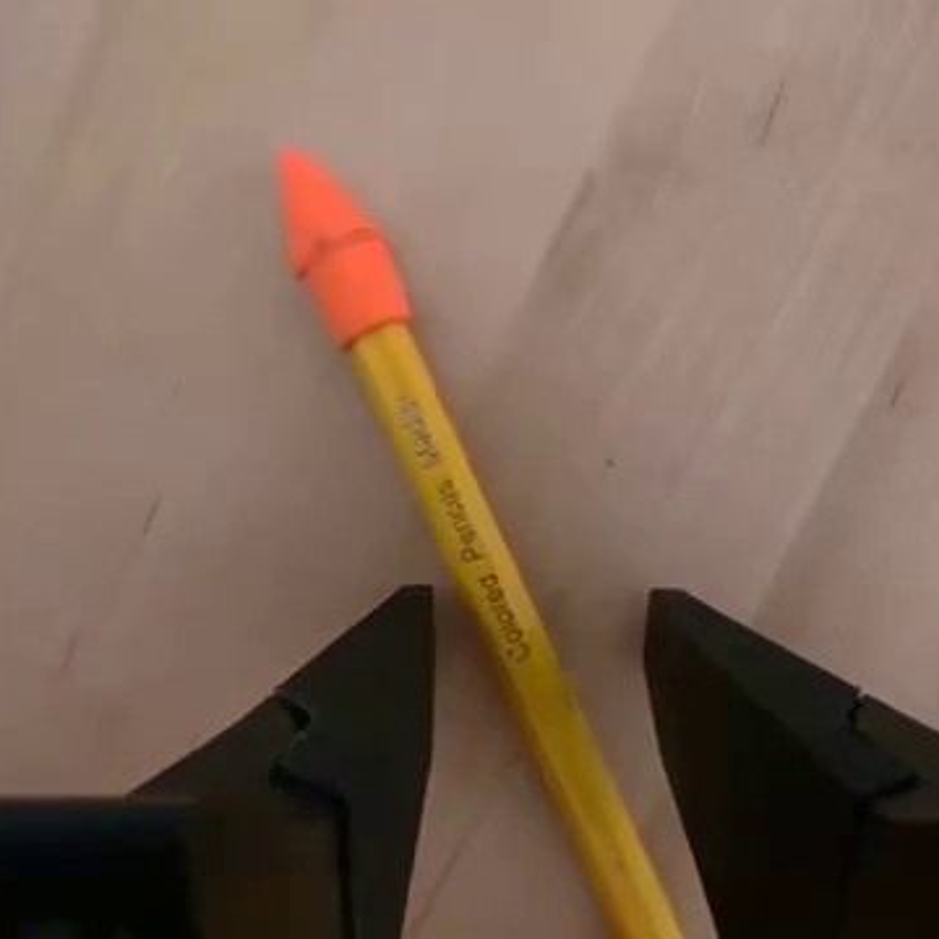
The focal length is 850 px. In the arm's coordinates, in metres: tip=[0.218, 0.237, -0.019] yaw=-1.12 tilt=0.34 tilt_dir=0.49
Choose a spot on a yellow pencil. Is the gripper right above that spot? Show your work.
Yellow pencil: pixel (340, 256)
Going straight down, the gripper lands at: (554, 621)
Gap right in the image ~ -0.025 m
Gap up in the image ~ 0.044 m
Image right, in the arm's axes = (cos(yaw), sin(yaw)) = (cos(-1.12), sin(-1.12)) = (0.436, -0.900)
Image up, in the arm's axes = (-sin(yaw), cos(yaw)) = (0.900, 0.436)
Move = gap right * image right + gap up * image up = -0.025 * (0.436, -0.900) + 0.044 * (0.900, 0.436) = (0.029, 0.042) m
New position = tip + move = (0.218, 0.237) + (0.029, 0.042) = (0.247, 0.279) m
Length of the move = sqrt(0.029**2 + 0.042**2) = 0.051 m
Lined up (within 0.02 m)? 0.051 >= 0.02, so no
